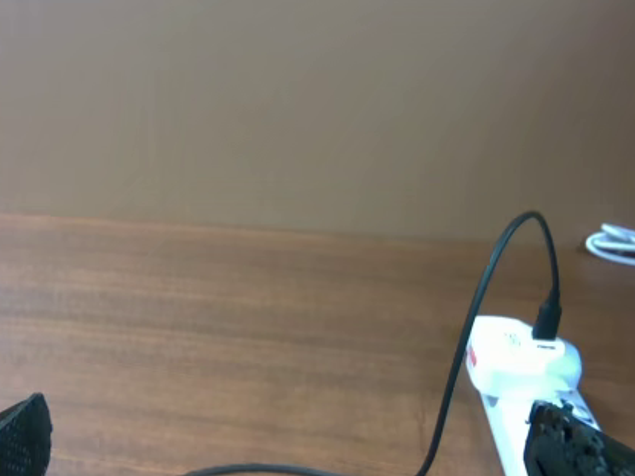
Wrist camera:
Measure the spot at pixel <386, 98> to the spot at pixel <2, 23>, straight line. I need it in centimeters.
approx. 45.5 cm
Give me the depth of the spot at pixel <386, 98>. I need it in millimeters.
approx. 578 mm
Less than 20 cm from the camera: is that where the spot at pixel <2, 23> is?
no
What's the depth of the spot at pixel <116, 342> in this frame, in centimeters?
approx. 41.4 cm
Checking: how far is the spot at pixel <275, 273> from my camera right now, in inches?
approx. 21.4 in
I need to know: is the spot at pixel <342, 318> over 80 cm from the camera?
no
